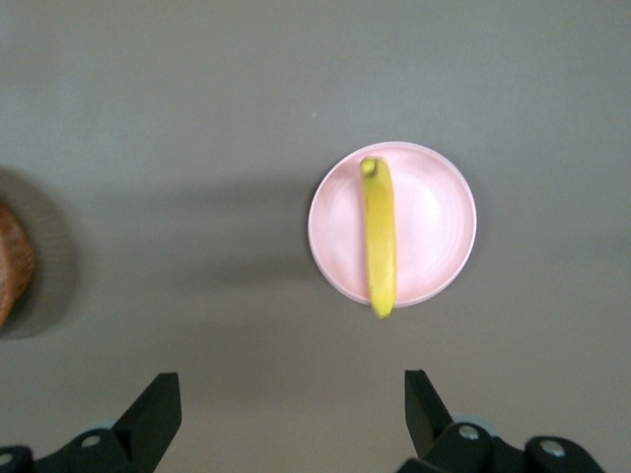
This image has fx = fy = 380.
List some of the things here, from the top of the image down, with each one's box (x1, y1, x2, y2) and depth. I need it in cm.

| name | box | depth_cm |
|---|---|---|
| pink plate | [309, 142, 476, 306] | 45.4 |
| yellow banana | [360, 157, 396, 319] | 39.9 |
| brown round object | [0, 204, 35, 326] | 48.6 |

